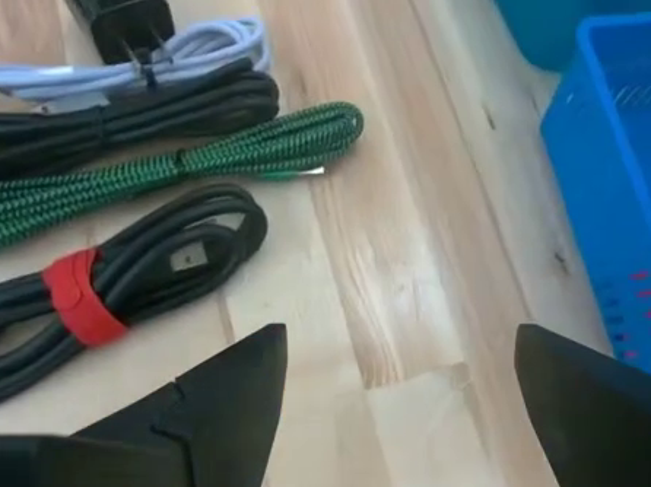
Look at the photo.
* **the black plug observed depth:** 182 millimetres.
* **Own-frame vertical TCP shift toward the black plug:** Up.
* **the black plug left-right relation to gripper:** Left.
